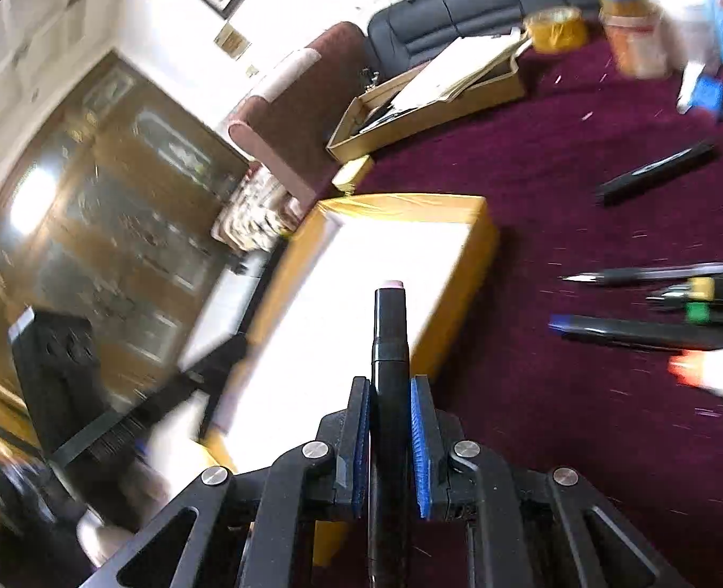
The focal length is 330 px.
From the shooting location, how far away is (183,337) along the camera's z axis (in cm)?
277.4

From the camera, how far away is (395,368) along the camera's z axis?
0.11m

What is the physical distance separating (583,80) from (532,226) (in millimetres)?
251

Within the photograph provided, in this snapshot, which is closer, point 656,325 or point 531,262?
point 656,325

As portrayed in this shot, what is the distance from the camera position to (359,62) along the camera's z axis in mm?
1438

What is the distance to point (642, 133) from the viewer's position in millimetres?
193

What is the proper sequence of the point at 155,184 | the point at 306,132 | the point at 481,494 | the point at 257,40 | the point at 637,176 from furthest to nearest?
1. the point at 155,184
2. the point at 257,40
3. the point at 306,132
4. the point at 637,176
5. the point at 481,494

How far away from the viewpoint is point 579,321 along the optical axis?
17.1cm

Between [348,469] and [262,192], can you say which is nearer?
[348,469]

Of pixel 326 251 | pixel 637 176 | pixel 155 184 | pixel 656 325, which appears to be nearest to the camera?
pixel 656 325

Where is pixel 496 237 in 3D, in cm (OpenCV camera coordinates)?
(10.9, -4.7, 24.8)

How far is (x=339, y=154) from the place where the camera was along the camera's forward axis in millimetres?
463

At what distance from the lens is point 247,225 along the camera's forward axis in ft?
6.63

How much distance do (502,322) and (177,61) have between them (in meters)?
3.34

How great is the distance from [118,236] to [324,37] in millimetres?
2323

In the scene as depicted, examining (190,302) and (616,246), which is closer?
(616,246)

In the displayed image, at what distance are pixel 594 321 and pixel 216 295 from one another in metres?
3.10

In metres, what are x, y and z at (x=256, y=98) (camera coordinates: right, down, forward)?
(-0.459, -0.831, 1.170)

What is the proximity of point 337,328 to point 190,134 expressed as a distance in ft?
10.78

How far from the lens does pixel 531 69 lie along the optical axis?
0.34 meters

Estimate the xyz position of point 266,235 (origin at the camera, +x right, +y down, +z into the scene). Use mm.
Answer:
(-599, -366, 1977)

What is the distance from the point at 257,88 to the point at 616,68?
1404mm

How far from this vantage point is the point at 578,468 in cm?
13.5
